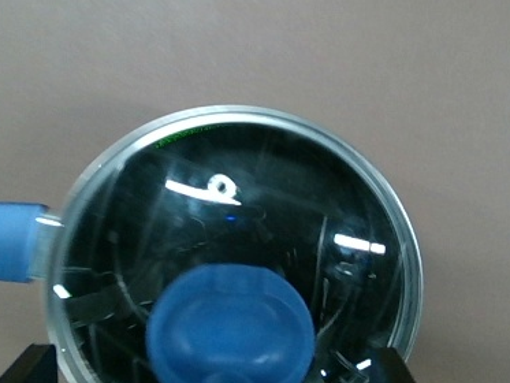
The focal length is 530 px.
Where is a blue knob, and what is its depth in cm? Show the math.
Pixel: (229, 334)
Edges: (145, 332), (314, 344)
Span in pixels = sqrt((314 - 145)^2 + (344 - 332)^2) = 169 px
Actual span ≈ 6.1 cm
Depth = focal length * actual span / span in pixels = 530 * 6.1 / 169 = 19.1 cm
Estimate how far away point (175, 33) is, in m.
0.316
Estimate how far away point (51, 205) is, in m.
0.322
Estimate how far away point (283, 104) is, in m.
0.323
